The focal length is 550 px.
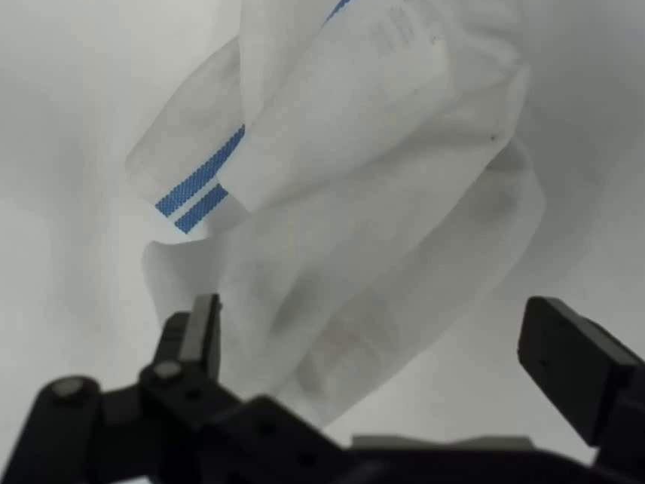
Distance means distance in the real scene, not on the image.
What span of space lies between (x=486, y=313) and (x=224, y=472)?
25.6 cm

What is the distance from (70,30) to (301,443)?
27.7 centimetres

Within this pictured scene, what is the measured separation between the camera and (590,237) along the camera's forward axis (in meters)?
0.311

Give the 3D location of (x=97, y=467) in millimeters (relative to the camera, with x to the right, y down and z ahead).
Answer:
(-42, 42, 99)

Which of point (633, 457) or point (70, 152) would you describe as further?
point (70, 152)

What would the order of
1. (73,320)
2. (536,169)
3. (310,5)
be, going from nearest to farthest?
(310,5)
(536,169)
(73,320)

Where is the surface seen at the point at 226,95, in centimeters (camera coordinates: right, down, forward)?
(-5.0, -7.7, 28.7)

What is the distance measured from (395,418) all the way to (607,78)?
219mm

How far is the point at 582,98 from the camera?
0.291 meters

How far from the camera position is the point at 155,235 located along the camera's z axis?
0.317m

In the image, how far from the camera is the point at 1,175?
0.308 metres

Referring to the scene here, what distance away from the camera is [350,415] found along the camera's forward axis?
346 millimetres

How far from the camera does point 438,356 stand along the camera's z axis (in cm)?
33.3

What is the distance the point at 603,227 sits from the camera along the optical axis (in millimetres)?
309

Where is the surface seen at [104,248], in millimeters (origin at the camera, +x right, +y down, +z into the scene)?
(-131, 4, 320)

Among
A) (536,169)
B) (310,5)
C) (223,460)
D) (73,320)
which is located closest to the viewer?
(223,460)

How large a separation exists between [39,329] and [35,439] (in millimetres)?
282

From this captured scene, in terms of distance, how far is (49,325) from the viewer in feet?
1.104

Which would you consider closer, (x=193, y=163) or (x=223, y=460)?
(x=223, y=460)

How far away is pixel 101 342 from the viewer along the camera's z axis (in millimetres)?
339

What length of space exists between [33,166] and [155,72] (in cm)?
9.3

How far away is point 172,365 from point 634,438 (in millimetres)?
85

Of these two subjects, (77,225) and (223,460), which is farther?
(77,225)
